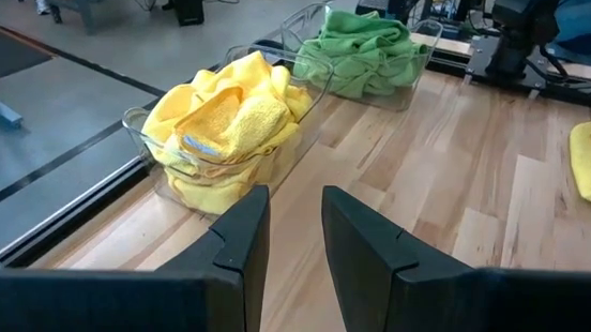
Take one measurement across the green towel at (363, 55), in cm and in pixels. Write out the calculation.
Physical span ≈ 16.6 cm
Edges: (325, 20), (397, 86)
Apparent span = √((397 - 325)² + (86 - 20)²) = 98 px
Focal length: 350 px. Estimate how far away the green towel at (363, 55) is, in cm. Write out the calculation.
Distance = focal length × physical span / apparent span = 350 × 16.6 / 98 = 59.3 cm
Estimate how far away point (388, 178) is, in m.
0.457
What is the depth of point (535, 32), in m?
0.565
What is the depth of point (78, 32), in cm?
331.2
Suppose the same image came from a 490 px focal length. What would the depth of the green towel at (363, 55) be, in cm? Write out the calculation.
Distance = focal length × physical span / apparent span = 490 × 16.6 / 98 = 83.0 cm
